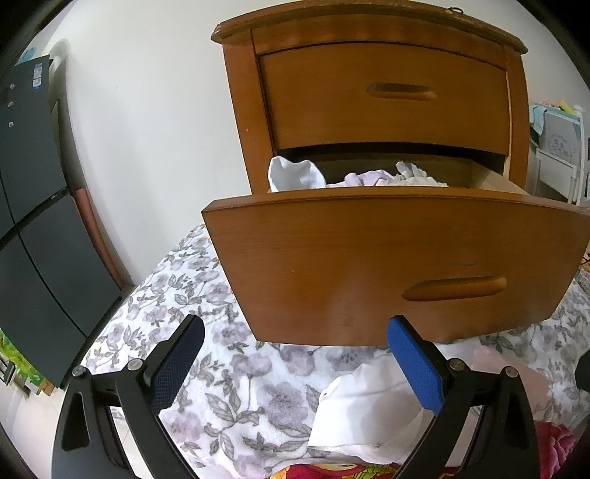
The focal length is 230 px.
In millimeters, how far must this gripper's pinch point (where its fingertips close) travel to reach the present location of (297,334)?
82

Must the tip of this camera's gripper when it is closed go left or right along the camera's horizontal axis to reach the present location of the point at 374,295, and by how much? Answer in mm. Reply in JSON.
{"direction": "right", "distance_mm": 58}

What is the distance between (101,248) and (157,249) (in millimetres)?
553

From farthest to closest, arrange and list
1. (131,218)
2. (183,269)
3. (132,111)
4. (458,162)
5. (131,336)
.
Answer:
(131,218), (132,111), (183,269), (131,336), (458,162)

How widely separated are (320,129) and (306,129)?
0.019m

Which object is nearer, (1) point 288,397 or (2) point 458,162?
(1) point 288,397

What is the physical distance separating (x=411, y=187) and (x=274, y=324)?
6.20 inches

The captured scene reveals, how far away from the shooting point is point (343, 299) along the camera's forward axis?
16.4cm

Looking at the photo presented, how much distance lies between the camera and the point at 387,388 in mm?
153

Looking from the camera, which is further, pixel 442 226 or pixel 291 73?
pixel 291 73

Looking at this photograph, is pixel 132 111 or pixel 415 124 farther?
pixel 132 111

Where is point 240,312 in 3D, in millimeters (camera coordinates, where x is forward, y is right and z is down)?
(416, -103, 113)

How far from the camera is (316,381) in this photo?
0.927 feet

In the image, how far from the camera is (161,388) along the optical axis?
0.062 m

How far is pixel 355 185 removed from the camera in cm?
28.1

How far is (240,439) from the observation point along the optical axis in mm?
215

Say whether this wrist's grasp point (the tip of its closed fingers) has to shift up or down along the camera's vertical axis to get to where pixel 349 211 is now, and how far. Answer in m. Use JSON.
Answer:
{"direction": "up", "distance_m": 0.058}

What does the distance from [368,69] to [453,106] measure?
129 mm

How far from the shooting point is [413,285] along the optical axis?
145mm

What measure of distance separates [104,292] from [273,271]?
150.2 centimetres

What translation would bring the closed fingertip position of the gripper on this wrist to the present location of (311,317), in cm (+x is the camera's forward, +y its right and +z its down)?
(5.2, 1.4, 1.9)

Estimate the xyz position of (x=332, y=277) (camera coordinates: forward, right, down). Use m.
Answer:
(0.154, 0.026, 0.017)

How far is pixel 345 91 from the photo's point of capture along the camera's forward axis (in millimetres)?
234

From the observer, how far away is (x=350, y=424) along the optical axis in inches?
5.51

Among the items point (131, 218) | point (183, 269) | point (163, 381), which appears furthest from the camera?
point (131, 218)

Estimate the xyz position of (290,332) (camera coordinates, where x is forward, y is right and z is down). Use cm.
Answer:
(20.1, -0.4, 7.3)

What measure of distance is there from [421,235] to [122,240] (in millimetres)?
1475
